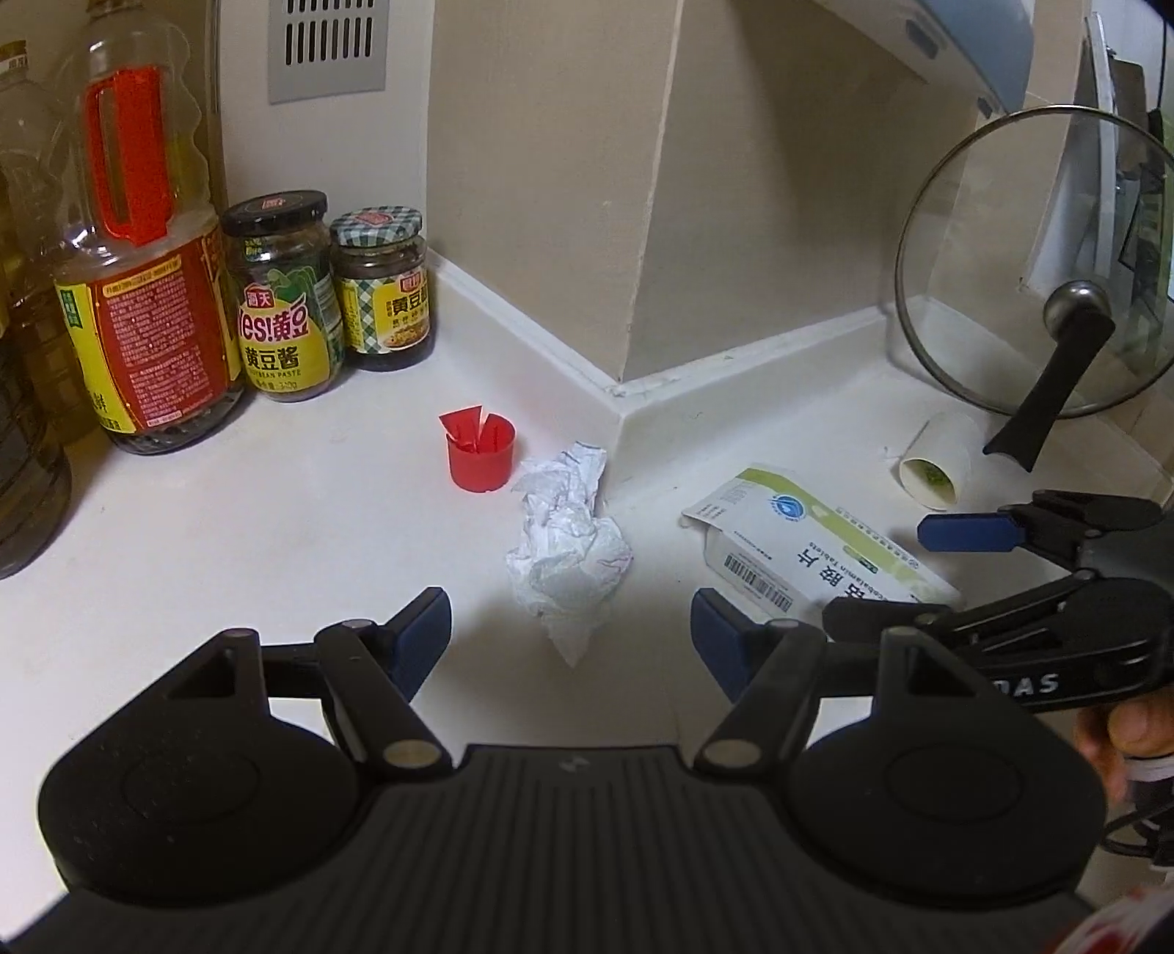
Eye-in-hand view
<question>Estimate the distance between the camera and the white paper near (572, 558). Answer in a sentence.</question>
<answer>The camera is separated from the white paper near (572, 558) by 8.3 inches.</answer>
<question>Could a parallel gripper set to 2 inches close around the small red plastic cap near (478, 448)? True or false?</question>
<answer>True.</answer>
